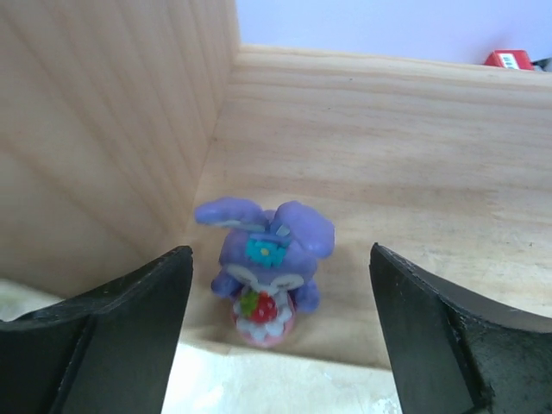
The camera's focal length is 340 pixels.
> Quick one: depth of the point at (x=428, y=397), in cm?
9.0 cm or so.
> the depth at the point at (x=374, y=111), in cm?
21.1 cm from the camera.
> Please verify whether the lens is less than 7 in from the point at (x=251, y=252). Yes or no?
Yes.
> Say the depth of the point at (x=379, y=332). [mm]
I'd say 155 mm.
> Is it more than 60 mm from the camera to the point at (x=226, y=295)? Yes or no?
Yes.
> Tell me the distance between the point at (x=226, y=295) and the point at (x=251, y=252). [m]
Looks like 0.029 m.
